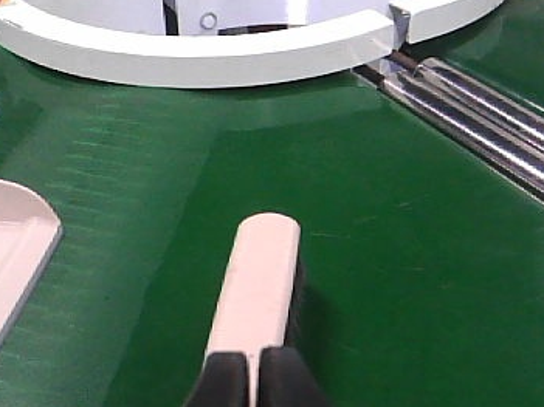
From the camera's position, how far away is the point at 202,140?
62.5 centimetres

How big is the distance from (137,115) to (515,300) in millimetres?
347

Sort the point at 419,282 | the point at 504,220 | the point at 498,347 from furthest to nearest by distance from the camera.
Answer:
the point at 504,220
the point at 419,282
the point at 498,347

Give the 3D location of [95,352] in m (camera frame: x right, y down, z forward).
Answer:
(-0.103, 0.087, 0.444)

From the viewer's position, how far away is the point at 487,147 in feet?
2.019

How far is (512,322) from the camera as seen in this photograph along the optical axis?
18.13 inches

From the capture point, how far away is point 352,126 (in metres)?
0.642

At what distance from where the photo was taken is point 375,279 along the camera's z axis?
493 mm

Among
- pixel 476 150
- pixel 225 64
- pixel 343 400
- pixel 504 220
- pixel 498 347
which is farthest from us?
pixel 225 64

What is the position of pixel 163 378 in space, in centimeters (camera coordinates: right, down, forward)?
(-6.1, 9.8, 42.8)

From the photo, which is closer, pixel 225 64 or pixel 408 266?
pixel 408 266

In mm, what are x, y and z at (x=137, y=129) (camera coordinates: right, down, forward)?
(-112, -62, 638)

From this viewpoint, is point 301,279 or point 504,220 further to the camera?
point 504,220

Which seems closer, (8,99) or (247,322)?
(247,322)

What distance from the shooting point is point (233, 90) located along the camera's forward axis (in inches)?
26.99

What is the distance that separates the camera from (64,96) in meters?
0.683

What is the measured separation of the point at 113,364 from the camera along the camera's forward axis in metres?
0.436

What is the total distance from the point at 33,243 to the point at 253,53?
0.864 ft

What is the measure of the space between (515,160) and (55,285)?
0.356 metres

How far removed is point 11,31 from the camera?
723mm

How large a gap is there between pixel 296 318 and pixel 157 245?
0.125 metres

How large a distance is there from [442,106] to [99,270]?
0.334 metres

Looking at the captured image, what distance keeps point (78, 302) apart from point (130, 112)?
0.231 m
